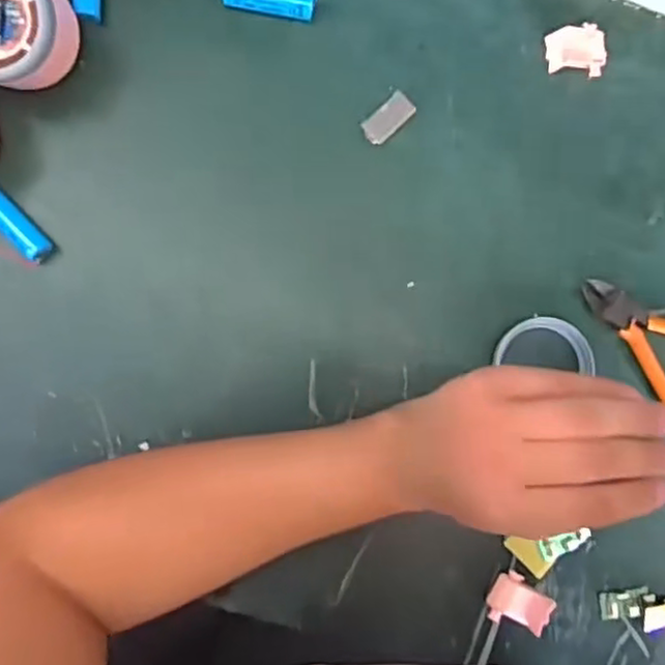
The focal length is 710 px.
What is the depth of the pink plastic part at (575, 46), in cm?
41.1
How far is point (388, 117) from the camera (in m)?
0.397
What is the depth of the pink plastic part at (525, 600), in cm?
39.9
